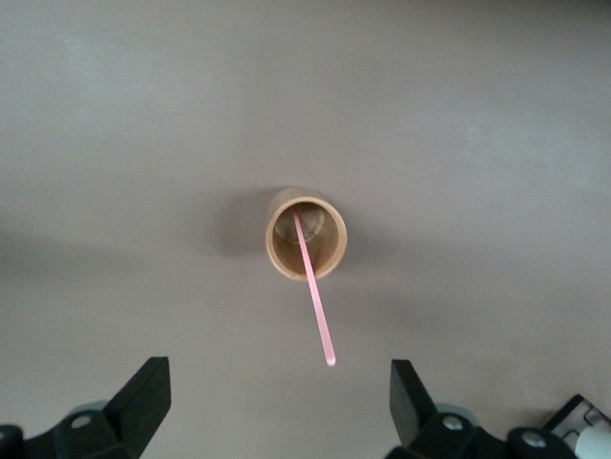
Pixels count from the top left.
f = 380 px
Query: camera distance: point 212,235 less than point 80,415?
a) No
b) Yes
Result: a
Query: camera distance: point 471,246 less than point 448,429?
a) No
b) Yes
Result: a
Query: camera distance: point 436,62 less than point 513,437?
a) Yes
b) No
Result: b
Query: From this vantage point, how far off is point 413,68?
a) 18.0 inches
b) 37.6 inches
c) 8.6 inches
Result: a
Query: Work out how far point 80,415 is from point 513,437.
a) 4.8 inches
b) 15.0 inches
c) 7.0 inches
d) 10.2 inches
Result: a
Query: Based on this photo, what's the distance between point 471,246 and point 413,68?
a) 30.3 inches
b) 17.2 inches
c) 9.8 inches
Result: c
